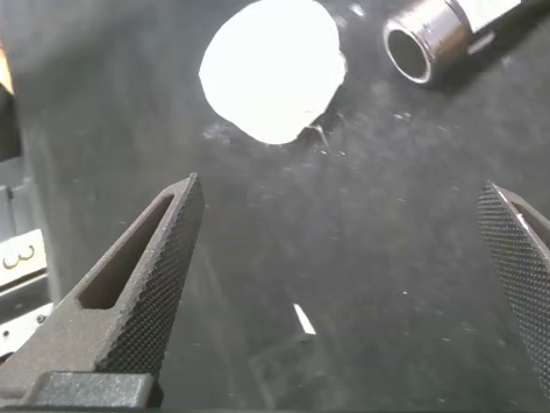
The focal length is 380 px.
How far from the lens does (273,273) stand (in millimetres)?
258

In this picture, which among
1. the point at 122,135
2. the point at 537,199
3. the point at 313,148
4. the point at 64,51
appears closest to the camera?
the point at 537,199

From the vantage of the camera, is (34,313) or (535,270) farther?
(34,313)

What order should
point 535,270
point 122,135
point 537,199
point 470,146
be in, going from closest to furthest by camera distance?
point 535,270 < point 537,199 < point 470,146 < point 122,135

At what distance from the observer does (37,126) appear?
43.9 centimetres

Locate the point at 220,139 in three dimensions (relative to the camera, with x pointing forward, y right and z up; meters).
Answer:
(0.315, -0.044, 0.055)

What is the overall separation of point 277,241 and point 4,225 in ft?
1.205

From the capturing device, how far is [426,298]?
0.209 m

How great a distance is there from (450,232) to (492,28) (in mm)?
125

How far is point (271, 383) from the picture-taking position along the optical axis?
236mm

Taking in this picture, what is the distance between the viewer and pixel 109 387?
0.218 ft

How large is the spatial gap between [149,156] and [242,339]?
184mm

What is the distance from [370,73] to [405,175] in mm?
84

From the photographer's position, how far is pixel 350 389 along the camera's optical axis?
21.3cm

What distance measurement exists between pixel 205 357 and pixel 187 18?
0.312 m

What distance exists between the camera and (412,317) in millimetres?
210

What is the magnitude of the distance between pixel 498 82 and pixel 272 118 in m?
0.147

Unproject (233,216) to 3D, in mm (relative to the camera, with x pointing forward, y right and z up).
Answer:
(287, -30, -8)

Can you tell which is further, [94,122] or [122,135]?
[94,122]

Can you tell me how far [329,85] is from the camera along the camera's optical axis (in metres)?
0.261

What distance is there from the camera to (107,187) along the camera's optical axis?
35.9cm

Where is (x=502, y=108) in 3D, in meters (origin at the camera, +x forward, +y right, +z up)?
(0.219, 0.140, 0.060)

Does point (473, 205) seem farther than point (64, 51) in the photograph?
No
